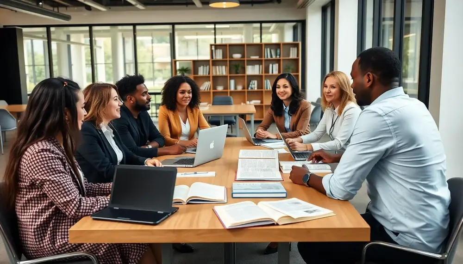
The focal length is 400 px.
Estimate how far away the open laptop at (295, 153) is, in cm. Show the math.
Edge pixels: (276, 128), (311, 153)
Actual size ≈ 29.1 cm
Apparent size = √((311 - 276)² + (153 - 128)²) = 43 px
Distance from the camera = focal length × actual size / apparent size = 400 × 29.1 / 43 = 270.7 cm
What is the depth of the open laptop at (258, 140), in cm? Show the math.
Edge pixels: (238, 117), (281, 141)
Actual size ≈ 42.1 cm
Apparent size = √((281 - 238)² + (141 - 117)²) = 49 px
Distance from the camera = focal length × actual size / apparent size = 400 × 42.1 / 49 = 343.7 cm
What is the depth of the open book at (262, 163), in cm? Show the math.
Edge pixels: (235, 178), (282, 178)
Actual size ≈ 28.5 cm
Apparent size = 282 - 235 = 47 px
Distance from the camera = focal length × actual size / apparent size = 400 × 28.5 / 47 = 242.6 cm
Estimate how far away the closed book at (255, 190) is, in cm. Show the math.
Edge pixels: (232, 189), (285, 189)
Actual size ≈ 24.9 cm
Apparent size = 285 - 232 = 53 px
Distance from the camera = focal length × actual size / apparent size = 400 × 24.9 / 53 = 187.9 cm
